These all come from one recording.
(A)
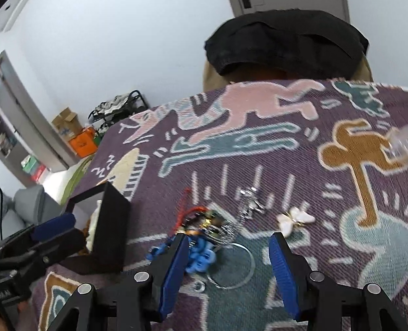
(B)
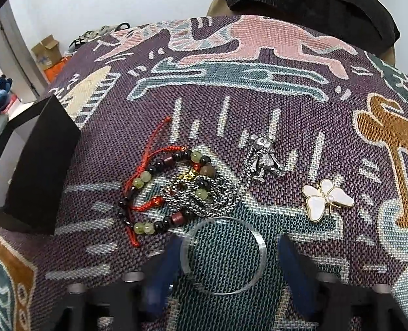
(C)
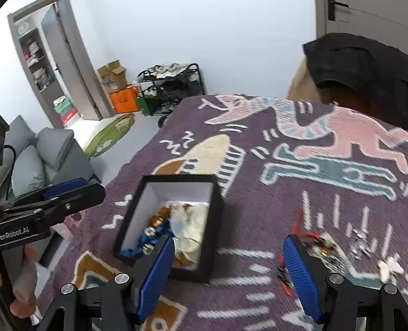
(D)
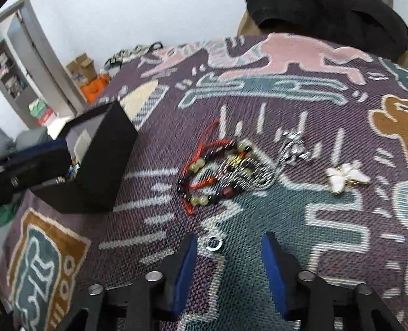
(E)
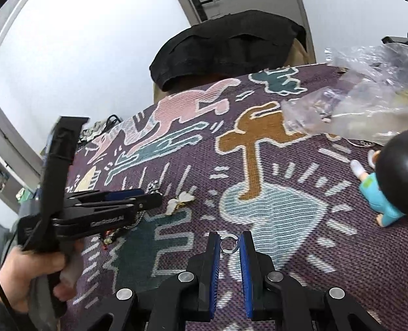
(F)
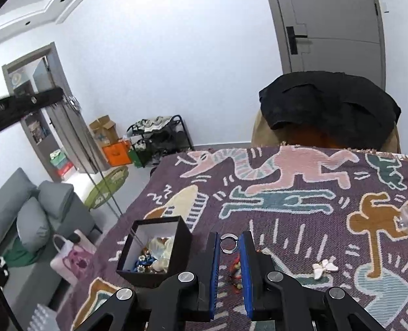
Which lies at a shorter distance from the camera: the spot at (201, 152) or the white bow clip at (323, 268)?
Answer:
white bow clip at (323, 268)
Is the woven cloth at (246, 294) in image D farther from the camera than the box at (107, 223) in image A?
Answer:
no
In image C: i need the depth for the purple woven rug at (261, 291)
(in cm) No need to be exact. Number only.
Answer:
18
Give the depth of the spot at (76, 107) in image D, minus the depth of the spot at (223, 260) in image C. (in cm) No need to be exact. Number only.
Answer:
215
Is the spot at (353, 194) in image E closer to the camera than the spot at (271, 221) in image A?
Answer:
yes
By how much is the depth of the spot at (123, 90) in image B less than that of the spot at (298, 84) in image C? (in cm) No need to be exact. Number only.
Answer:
29
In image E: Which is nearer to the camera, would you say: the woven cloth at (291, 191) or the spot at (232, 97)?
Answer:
woven cloth at (291, 191)
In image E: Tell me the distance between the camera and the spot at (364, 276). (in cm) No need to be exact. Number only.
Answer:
10
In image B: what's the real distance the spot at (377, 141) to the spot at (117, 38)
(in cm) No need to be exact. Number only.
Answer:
46
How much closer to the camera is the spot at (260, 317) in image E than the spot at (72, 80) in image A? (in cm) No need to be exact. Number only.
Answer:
170
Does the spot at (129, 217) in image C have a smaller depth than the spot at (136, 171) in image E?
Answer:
yes
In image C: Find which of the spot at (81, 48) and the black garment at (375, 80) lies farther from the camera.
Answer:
spot at (81, 48)
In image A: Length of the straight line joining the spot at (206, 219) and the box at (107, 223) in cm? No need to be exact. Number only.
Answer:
13
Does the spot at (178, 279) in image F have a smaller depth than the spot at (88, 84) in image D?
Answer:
yes
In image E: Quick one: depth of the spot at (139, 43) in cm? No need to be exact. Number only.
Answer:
141
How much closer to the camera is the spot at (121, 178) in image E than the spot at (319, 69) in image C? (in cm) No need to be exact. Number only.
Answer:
7
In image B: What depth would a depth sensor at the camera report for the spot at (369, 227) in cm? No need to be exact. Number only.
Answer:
11
